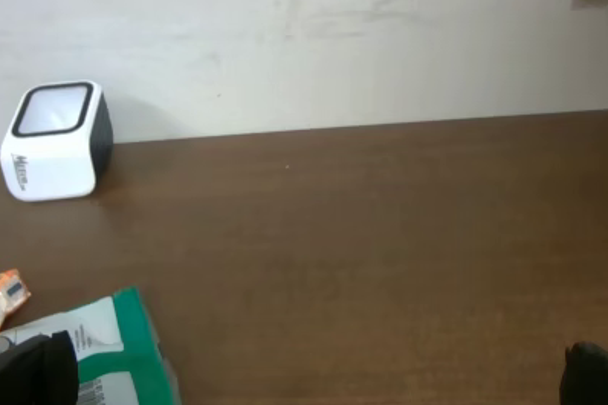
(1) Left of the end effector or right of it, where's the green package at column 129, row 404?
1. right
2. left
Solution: 2
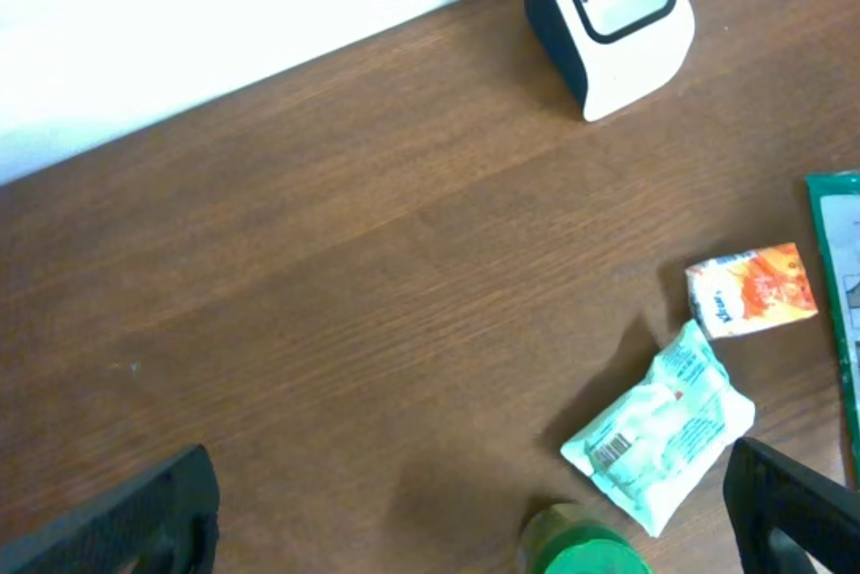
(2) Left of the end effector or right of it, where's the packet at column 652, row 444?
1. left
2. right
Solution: 2
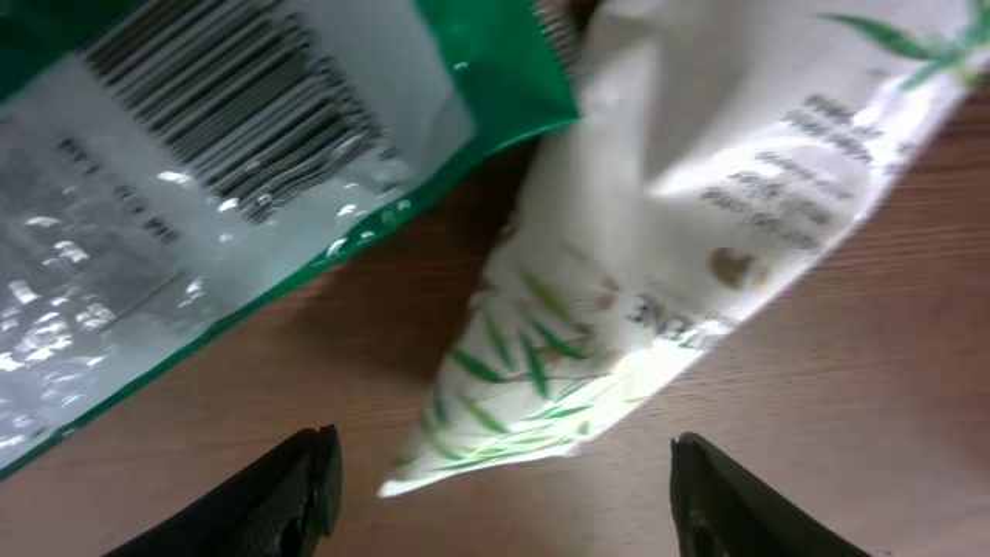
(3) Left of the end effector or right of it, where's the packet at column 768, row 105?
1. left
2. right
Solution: 2
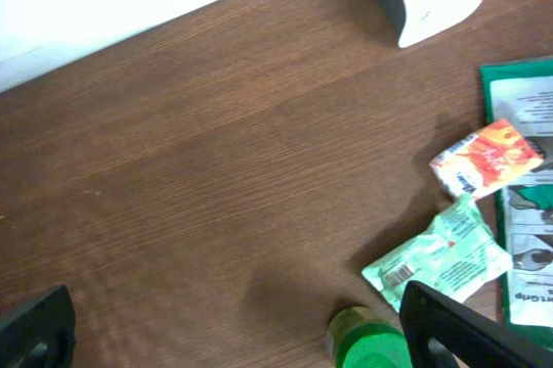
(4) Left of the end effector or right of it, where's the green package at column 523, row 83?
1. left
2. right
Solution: 2
